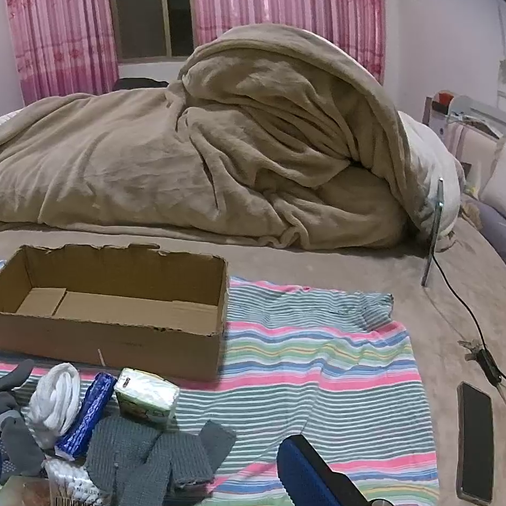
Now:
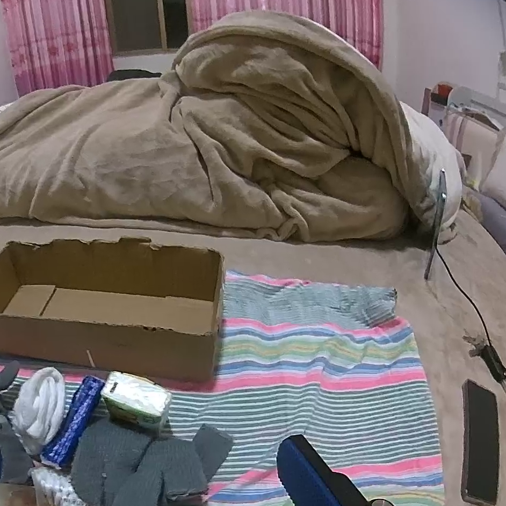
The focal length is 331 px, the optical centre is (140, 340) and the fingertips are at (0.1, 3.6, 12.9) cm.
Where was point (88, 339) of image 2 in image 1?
[99, 339]
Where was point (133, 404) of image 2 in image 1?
[144, 398]
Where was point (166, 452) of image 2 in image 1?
[174, 445]
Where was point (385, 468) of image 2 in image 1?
[381, 463]
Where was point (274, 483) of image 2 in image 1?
[275, 476]
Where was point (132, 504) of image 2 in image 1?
[142, 494]
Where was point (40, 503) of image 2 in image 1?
[52, 493]
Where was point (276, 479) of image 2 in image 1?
[276, 474]
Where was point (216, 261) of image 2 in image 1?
[221, 267]
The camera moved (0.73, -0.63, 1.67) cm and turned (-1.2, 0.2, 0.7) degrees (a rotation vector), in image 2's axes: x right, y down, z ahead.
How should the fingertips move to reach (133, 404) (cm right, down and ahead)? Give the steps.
Same point in image 1: (144, 398)
Lens distortion: small
Corrected for the turn = (144, 398) rotated by (1.2, -0.2, -0.7) degrees = (143, 391)
Parallax in y = 391 − 404 = -13 px
Pixels from centre = 391 − 340 = 51 px
Depth = (focal length × move down − pixels from centre × move ahead) / parallax = (331 × (-0.63) − 51 × 1.67) / (-13) = (-208.53 − 85.17) / (-13) = -293.7 / (-13) = 22.6 cm
Right of the camera = (x − centre x) × depth / focal length = (133 − 140) × 22.6 / 331 = -0.5 cm
Down from the camera = (y − centre y) × depth / focal length = (404 − 340) × 22.6 / 331 = 4.4 cm
Offset = (right, down, depth) − fingertips = (-0.5, 4.4, 22.6) − (0.1, 3.6, 12.9) = (-0.6, 0.8, 9.7) cm
Would the fingertips close on that exact spot? no
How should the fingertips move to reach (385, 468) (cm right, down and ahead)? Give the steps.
Same point in image 1: (381, 463)
Lens distortion: too large to triangulate
Estimated depth ≈ 21.9 cm
Right of the camera ≈ 21.9 cm
Down from the camera ≈ 11.4 cm
Offset = (right, down, depth) − fingertips = (21.9, 11.4, 21.9) − (0.1, 3.6, 12.9) = (21.8, 7.8, 9.0) cm
Would the fingertips close on that exact spot? no
